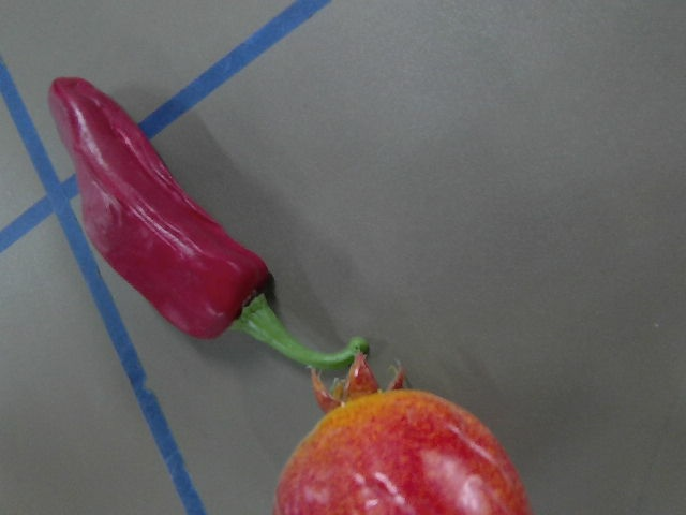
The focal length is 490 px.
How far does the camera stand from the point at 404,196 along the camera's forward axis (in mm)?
198

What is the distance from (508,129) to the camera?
18.7cm

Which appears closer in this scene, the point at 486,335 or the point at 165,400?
the point at 486,335

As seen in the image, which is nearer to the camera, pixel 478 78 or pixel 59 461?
pixel 478 78

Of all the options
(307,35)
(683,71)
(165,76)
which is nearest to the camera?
(683,71)

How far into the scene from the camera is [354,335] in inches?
7.99

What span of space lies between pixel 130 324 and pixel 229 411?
0.213 ft

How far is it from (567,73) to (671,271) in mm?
80

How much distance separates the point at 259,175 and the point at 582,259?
134mm

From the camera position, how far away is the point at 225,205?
22.1cm

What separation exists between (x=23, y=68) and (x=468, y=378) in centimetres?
26.9

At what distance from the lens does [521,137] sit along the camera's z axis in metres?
0.185

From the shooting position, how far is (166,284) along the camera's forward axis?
19.9cm

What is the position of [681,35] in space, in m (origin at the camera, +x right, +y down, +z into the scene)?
(0.117, -0.076, 0.170)

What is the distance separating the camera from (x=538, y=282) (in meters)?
0.183

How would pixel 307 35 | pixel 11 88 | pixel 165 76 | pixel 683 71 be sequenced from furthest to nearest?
pixel 11 88 > pixel 165 76 > pixel 307 35 > pixel 683 71

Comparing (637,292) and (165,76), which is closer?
(637,292)

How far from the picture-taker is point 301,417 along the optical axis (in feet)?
0.685

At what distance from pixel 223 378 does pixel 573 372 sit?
0.471 feet

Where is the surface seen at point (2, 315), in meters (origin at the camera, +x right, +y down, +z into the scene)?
(-0.179, 0.032, 0.259)

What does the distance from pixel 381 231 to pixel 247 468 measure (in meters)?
0.119

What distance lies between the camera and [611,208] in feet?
0.578

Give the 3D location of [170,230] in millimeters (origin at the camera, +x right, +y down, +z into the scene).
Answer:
(-69, -10, 199)
